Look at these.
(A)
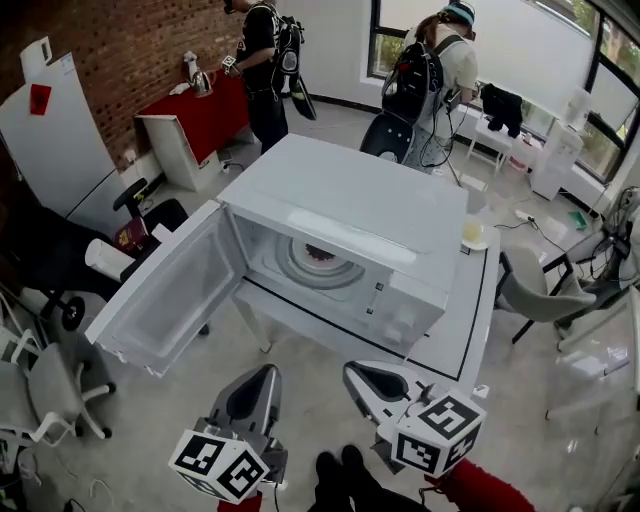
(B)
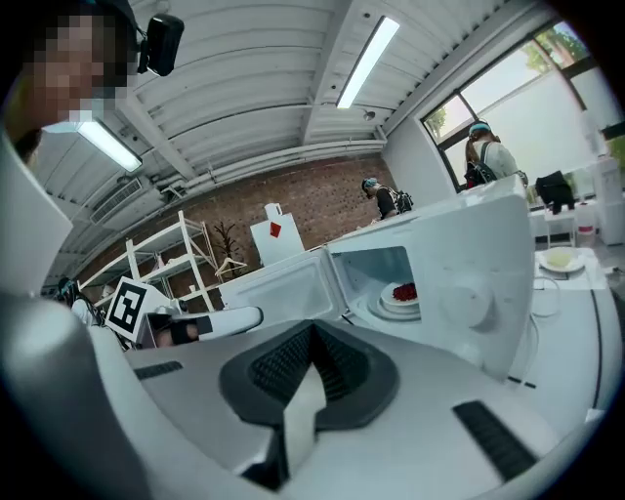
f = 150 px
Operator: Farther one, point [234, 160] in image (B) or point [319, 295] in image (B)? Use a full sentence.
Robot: From the camera's viewpoint, the farther of point [234, 160] in image (B) and point [319, 295] in image (B) is point [234, 160] in image (B).
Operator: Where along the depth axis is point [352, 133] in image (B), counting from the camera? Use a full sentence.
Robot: The camera is separated from point [352, 133] in image (B) by 7.5 ft.
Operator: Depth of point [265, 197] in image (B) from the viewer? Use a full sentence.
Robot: In camera coordinates, point [265, 197] in image (B) has a depth of 7.0 ft.
